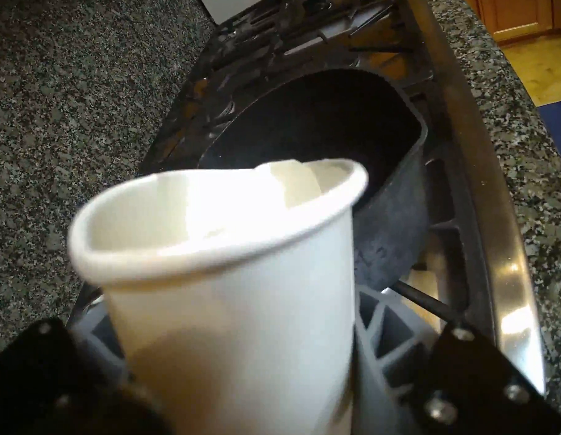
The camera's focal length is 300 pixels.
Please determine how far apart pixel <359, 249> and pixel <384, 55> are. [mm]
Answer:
324 mm
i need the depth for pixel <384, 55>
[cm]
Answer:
36.2 cm
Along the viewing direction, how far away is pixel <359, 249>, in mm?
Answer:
145 mm
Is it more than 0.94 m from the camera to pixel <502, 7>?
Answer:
Yes
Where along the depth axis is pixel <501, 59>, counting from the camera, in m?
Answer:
0.302 m
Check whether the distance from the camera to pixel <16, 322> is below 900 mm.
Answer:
Yes
